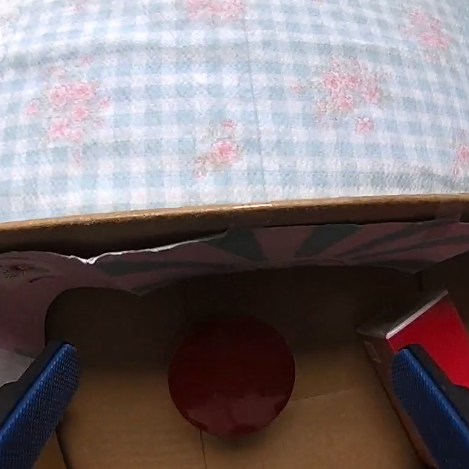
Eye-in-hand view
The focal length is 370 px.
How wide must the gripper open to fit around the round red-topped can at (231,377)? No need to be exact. 52 mm.
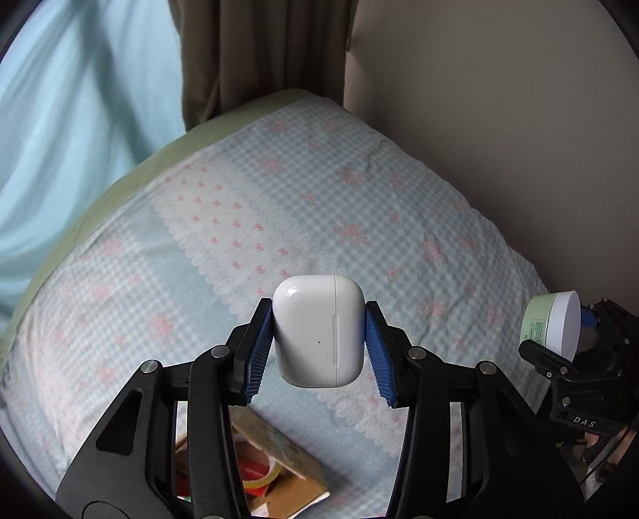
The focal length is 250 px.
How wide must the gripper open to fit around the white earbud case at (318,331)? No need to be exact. 39 mm.
